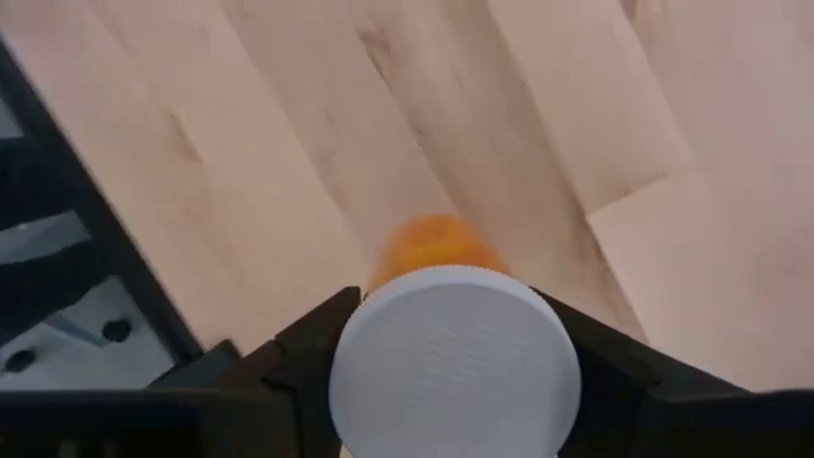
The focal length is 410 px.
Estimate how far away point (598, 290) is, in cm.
17.6
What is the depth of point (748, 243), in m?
0.16
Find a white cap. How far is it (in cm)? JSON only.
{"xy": [455, 373], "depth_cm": 6.8}
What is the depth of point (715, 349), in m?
0.17
